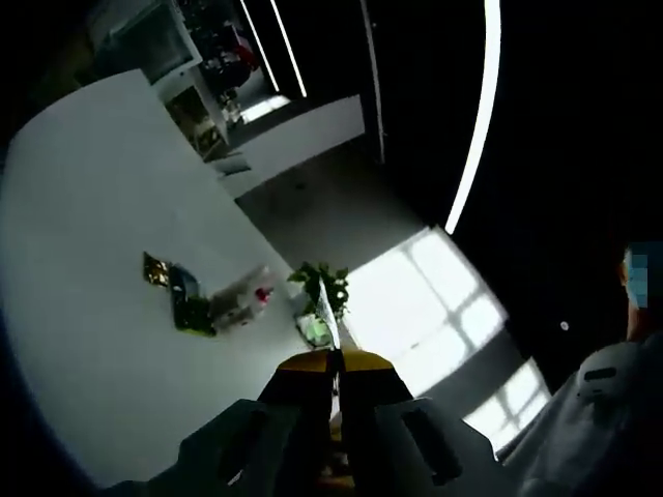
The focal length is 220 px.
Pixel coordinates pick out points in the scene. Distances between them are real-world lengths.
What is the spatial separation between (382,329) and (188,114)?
475.0cm

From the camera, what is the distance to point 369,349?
91.62 inches

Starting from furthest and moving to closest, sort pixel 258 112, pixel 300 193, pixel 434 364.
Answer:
pixel 258 112 → pixel 300 193 → pixel 434 364

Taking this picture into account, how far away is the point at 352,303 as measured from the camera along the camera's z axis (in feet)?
8.59

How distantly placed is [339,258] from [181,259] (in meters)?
2.51

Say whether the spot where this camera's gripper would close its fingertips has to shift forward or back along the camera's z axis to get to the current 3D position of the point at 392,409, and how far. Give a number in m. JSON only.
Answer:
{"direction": "back", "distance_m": 0.071}

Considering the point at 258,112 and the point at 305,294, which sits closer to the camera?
the point at 305,294

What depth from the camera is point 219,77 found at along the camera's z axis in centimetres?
238.3

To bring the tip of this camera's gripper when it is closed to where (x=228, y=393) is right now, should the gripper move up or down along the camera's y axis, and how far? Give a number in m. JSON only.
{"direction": "down", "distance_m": 0.222}

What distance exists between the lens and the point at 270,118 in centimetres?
250.7

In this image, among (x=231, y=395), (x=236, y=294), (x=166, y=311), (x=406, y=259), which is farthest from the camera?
(x=406, y=259)

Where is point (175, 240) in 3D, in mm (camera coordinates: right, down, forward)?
(-374, -18, 417)

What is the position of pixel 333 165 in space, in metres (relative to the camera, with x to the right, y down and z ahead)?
(-0.043, -1.491, 3.756)

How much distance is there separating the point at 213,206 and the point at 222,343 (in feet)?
1.92

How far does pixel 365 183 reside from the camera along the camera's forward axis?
3442mm

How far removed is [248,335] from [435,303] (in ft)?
8.06

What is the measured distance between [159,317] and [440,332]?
268.4 cm

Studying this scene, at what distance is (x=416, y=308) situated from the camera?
2470 mm

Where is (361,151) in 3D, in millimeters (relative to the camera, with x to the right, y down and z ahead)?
(480, -1816, 3844)

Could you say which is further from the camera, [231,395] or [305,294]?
[305,294]

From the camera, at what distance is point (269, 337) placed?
0.67 metres

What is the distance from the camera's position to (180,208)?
1.642 feet

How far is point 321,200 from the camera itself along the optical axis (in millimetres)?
3385

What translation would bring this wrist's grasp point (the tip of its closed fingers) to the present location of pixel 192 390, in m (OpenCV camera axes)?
(-0.220, 0.171, 0.109)

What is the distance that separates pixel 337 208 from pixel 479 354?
2.84 meters

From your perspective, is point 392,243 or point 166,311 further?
point 392,243

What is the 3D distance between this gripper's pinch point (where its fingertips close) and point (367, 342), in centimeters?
250.4
